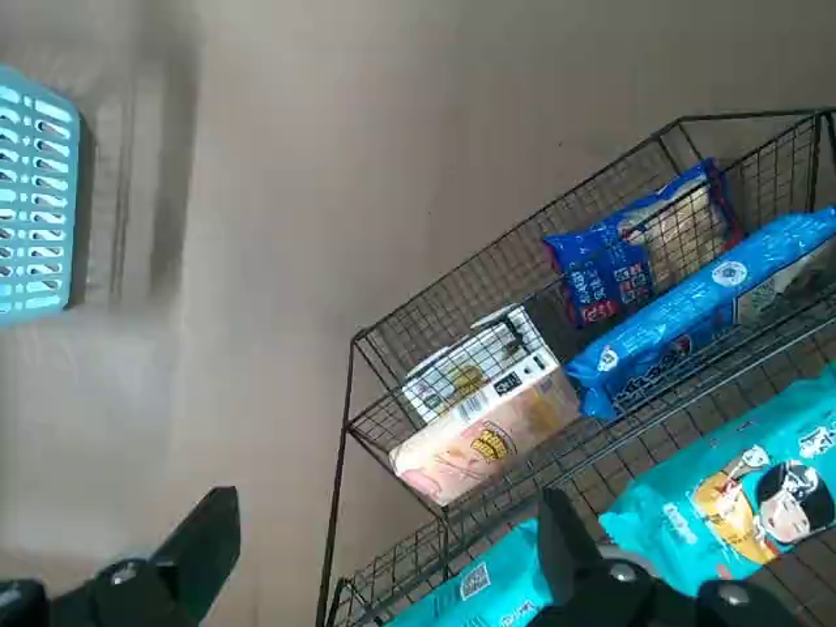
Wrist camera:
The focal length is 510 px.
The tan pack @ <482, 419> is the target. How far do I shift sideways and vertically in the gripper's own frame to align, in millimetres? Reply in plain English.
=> Go 57 millimeters right and 54 millimeters down.
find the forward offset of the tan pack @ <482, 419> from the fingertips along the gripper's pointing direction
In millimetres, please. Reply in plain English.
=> 234 millimeters more.
